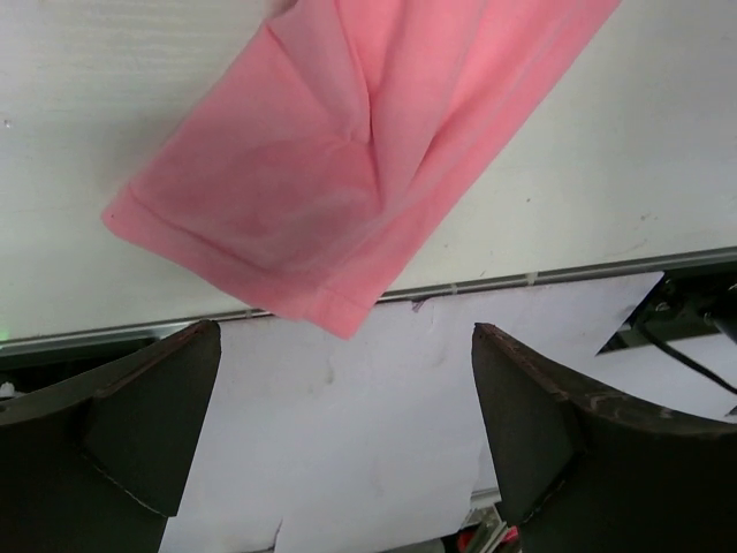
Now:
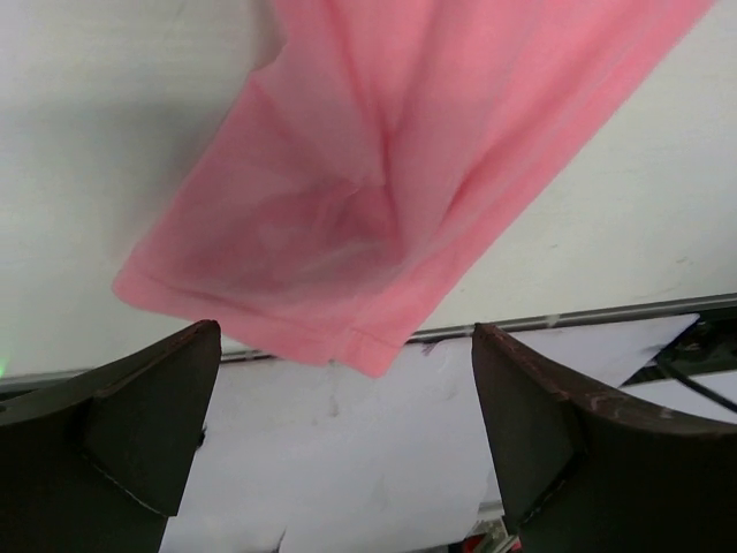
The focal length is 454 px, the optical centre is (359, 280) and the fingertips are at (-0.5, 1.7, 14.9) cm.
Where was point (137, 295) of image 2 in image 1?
[129, 228]
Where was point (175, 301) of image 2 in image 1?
[165, 237]
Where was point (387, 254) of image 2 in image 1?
[366, 207]
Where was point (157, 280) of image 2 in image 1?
[150, 213]
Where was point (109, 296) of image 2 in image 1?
[100, 228]
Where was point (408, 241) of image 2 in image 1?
[385, 195]
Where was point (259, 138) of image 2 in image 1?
[263, 83]
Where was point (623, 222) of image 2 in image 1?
[588, 177]
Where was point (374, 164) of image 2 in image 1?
[361, 119]
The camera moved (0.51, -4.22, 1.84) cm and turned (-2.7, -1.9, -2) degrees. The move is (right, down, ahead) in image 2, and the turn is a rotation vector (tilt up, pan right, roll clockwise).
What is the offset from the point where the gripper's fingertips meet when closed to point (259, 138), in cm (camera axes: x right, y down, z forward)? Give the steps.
In image 1: (263, 83)
Lens distortion: small
With the camera's turn undone = (263, 83) rotated by (2.7, 1.9, 2) degrees = (284, 55)
Disparity in y = 55 - 138 = -83 px
Pixels from centre = 55 - 280 = -225 px
Depth = (focal length * move down - pixels from centre * move ahead) / disparity = (454 * (-4.22) - (-225) * 1.84) / (-83) = (-1915.88 - (-414)) / (-83) = -1501.88 / (-83) = 18.1 cm
Right of the camera = (x - centre x) * depth / focal length = (259 - 359) * 18.1 / 454 = -4.0 cm
Down from the camera = (y - centre y) * depth / focal length = (138 - 280) * 18.1 / 454 = -5.7 cm
From the fingertips = (right, down, depth) - fingertips = (-4.0, -5.7, 18.1) - (-0.5, 1.7, 14.9) = (-3.5, -7.4, 3.2) cm
Is that point where the fingertips would close? no
